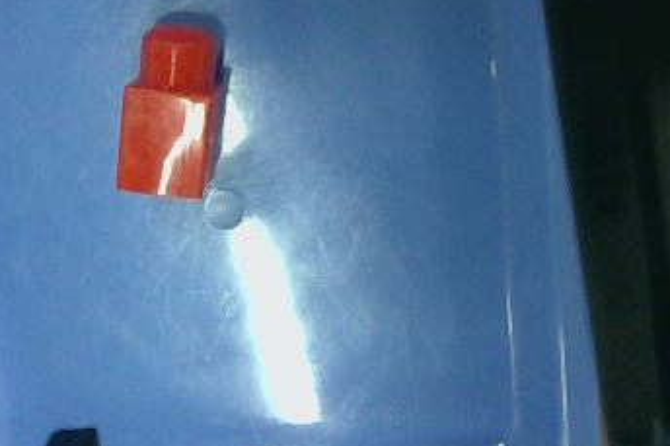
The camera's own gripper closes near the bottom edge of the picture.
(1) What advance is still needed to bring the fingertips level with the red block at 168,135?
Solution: 151 millimeters.
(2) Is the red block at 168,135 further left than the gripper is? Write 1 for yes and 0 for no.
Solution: 1
